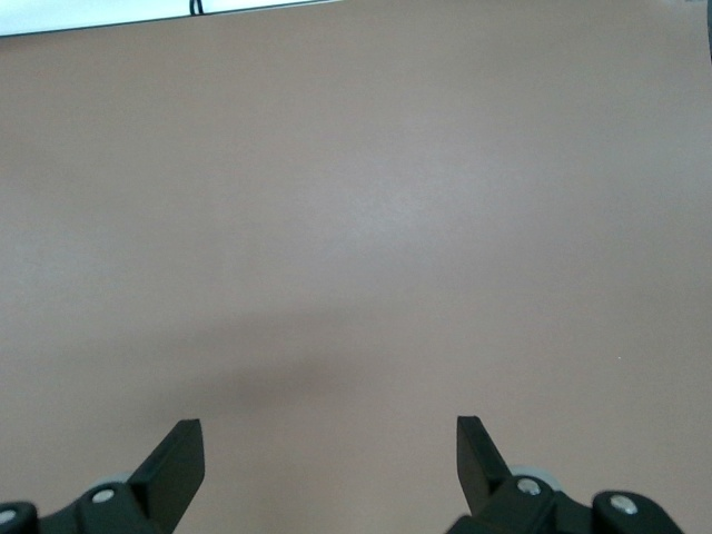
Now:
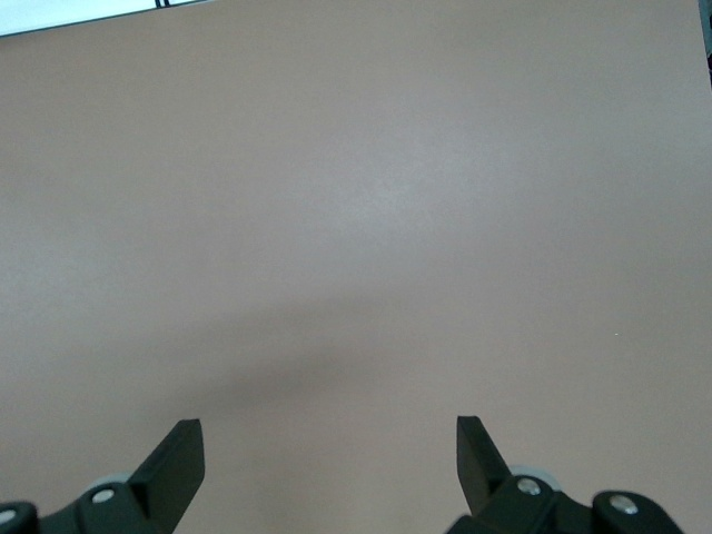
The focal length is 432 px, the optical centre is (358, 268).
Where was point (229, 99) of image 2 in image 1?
[256, 107]
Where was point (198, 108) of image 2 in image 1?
[224, 114]
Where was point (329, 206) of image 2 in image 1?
[347, 217]
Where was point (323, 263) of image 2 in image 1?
[338, 272]
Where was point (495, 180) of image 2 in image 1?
[510, 201]
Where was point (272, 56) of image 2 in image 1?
[300, 68]
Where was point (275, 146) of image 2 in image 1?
[297, 155]
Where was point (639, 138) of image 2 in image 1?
[649, 169]
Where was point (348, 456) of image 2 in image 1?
[351, 466]
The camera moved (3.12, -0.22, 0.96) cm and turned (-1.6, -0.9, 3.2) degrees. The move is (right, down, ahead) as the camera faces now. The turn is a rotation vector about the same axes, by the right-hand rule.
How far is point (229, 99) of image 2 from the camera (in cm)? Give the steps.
Match in image 1: (256, 107)
Lens distortion: small
Without the rotation = (256, 107) rotated by (1.6, 0.9, -3.2) degrees = (253, 100)
Shift in x = 253 − 229 = 24 px
Pixels from centre = 253 − 358 = -105 px
Depth = (focal length × move right − pixels from centre × move ahead) ÷ shift = (432 × 3.12 − (-105) × 0.96) ÷ 24 = (1347.84 − (-100.8)) ÷ 24 = 1448.64 ÷ 24 = 60.4 cm
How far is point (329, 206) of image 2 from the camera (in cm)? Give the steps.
Match in image 1: (347, 217)
Lens distortion: small
Without the rotation = (347, 217) rotated by (1.6, 0.9, -3.2) degrees = (351, 205)
Shift in x = 351 − 329 = 22 px
Pixels from centre = 351 − 358 = -7 px
Depth = (focal length × move right − pixels from centre × move ahead) ÷ shift = (432 × 3.12 − (-7) × 0.96) ÷ 22 = (1347.84 − (-6.72)) ÷ 22 = 1354.56 ÷ 22 = 61.6 cm
